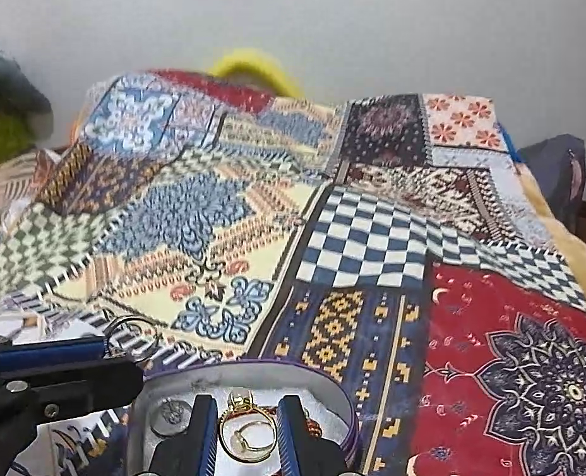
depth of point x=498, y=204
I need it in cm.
44.0 cm
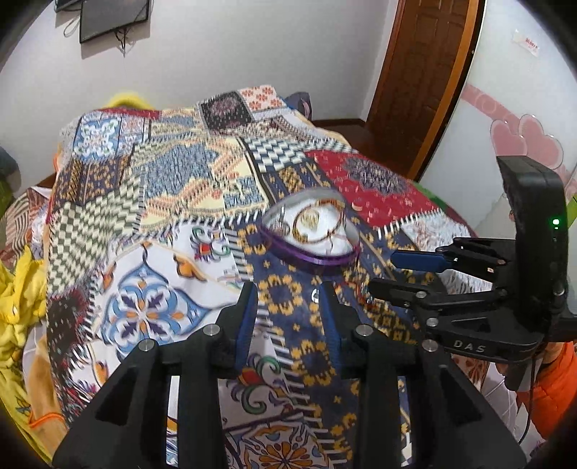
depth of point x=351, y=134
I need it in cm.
185.5 cm
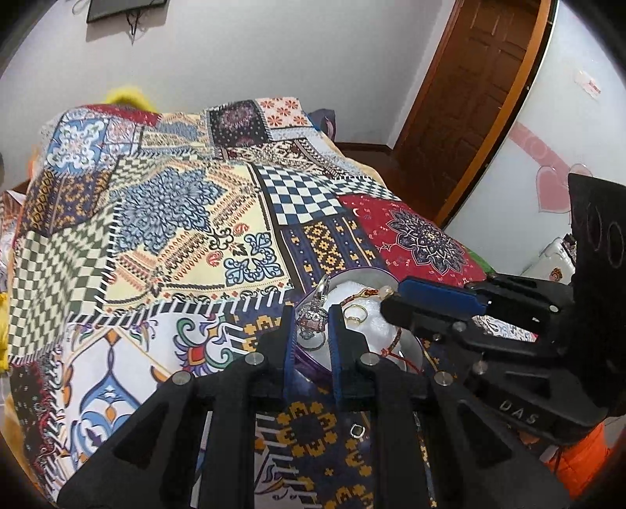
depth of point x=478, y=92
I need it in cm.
108.7 cm
